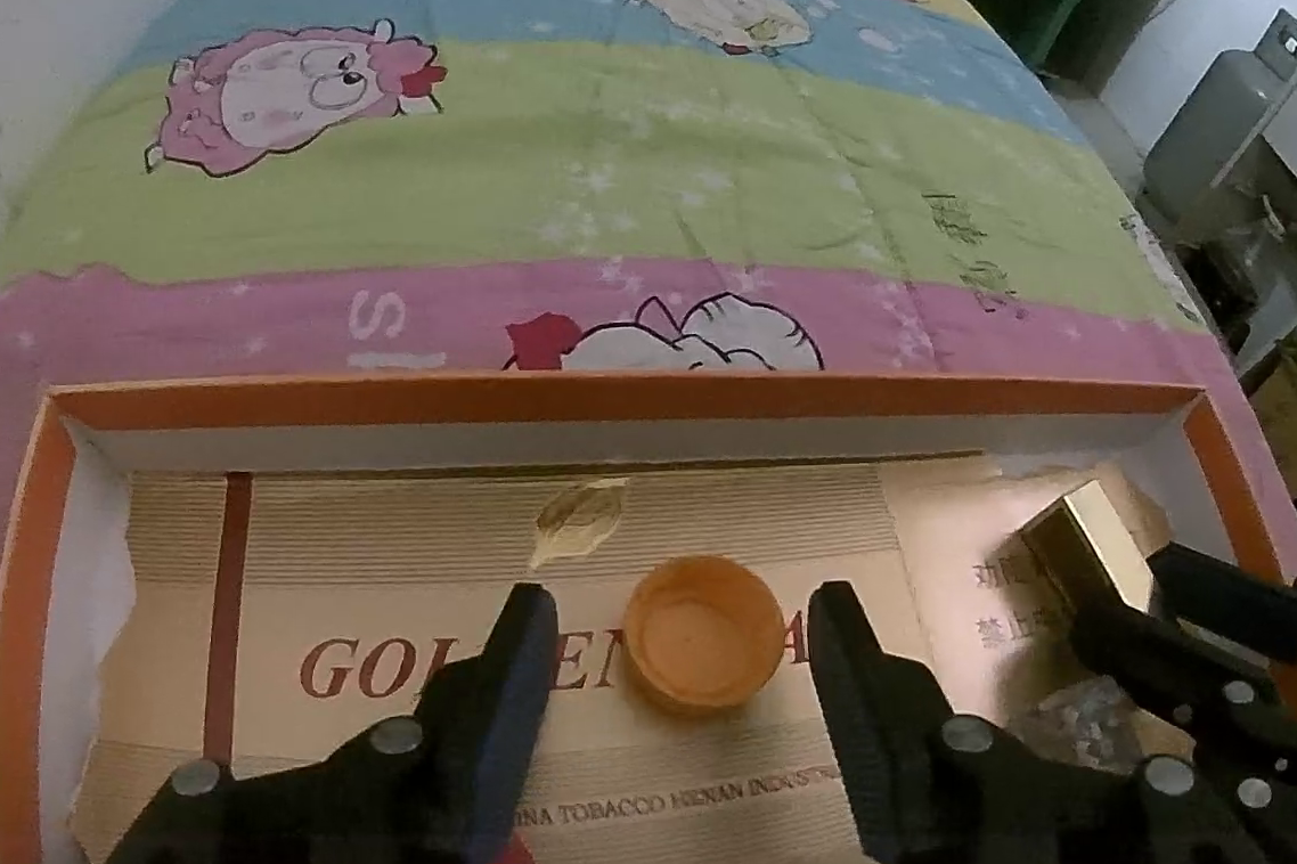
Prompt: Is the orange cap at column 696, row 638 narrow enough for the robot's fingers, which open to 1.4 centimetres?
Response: no

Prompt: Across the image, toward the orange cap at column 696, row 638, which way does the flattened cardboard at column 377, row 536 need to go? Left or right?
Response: right

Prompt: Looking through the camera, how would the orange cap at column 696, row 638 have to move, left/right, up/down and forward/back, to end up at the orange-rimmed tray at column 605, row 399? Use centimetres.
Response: left by 1.7 centimetres, up by 4.6 centimetres, forward by 0.3 centimetres

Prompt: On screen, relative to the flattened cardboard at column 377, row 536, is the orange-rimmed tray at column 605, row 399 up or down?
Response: up

